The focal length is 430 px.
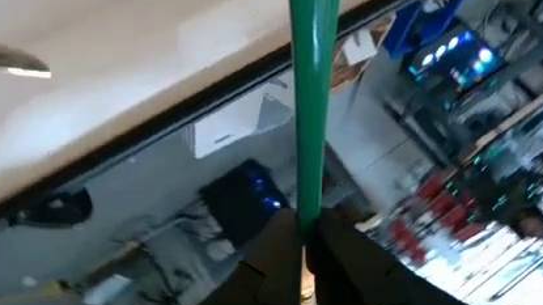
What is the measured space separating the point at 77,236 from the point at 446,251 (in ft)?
10.097

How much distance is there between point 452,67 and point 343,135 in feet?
3.625

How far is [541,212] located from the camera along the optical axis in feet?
11.816

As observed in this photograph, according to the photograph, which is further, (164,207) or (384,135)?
(384,135)

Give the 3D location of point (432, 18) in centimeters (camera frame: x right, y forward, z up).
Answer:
(94.4, 253.9, 78.3)

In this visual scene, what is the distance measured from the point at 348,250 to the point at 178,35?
1.040ft

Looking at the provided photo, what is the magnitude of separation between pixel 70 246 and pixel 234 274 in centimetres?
271.8

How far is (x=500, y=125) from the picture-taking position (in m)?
3.236

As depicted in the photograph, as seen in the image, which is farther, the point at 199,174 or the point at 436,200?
the point at 436,200

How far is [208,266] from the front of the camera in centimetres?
326.3

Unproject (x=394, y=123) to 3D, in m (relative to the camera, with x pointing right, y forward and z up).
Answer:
(1.168, 4.104, 0.273)

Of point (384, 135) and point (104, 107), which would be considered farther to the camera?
point (384, 135)

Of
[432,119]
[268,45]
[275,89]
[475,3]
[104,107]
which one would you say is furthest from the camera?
[432,119]

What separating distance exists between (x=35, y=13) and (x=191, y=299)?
3311mm

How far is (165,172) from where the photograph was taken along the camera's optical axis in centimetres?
242.2

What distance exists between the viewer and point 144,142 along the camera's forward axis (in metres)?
0.422

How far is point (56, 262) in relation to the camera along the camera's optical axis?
2.508 m

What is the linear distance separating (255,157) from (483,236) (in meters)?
2.185

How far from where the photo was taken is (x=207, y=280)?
329.2 cm

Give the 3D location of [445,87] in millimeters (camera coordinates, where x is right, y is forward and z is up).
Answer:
(1307, 3249, 491)

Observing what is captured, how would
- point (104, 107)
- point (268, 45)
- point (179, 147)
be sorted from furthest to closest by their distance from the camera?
point (179, 147) > point (268, 45) > point (104, 107)

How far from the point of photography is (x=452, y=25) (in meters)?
3.201

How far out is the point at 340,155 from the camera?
4167 millimetres
